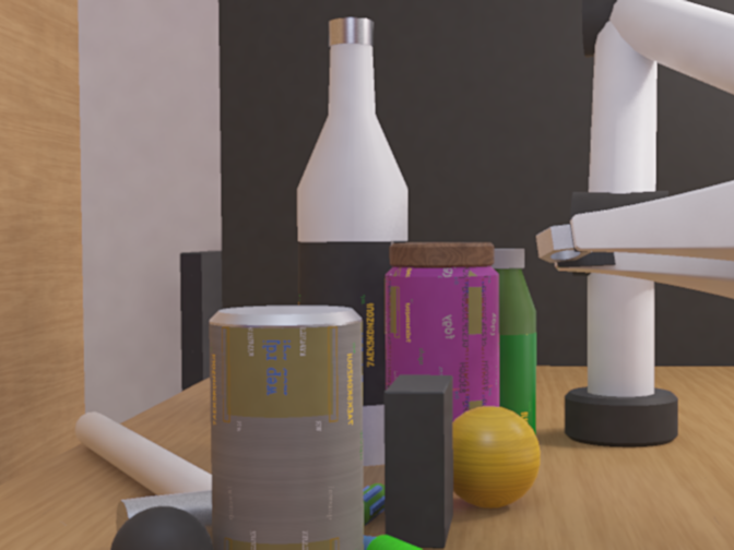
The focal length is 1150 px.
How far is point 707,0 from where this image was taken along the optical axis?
1295 millimetres

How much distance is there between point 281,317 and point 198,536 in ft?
0.312

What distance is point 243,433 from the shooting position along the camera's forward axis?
476 millimetres

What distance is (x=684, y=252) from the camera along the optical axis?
398 mm

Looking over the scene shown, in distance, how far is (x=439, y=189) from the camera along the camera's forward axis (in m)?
1.335

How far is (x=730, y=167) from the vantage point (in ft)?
4.263

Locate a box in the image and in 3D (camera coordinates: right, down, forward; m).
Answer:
(418, 459), at (0.025, 0.091, 0.565)

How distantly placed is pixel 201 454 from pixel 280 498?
1.165ft

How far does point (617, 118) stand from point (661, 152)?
45.0 centimetres

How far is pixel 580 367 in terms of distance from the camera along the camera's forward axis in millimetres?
1318

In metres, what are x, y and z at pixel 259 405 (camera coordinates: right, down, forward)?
(-0.044, 0.053, 0.473)

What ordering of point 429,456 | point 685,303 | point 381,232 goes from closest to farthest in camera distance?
point 429,456, point 381,232, point 685,303

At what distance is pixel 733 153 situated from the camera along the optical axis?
4.260 feet

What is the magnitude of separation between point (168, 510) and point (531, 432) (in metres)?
0.240

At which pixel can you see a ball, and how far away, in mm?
[493, 457], 622 mm

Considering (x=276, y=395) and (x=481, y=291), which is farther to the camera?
(x=481, y=291)

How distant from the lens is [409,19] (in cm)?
133.2

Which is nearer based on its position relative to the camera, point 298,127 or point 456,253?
point 456,253

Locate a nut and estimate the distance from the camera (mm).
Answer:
[557,244], 401 mm

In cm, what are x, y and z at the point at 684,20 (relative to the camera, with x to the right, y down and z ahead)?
(22.8, -18.3, 82.6)
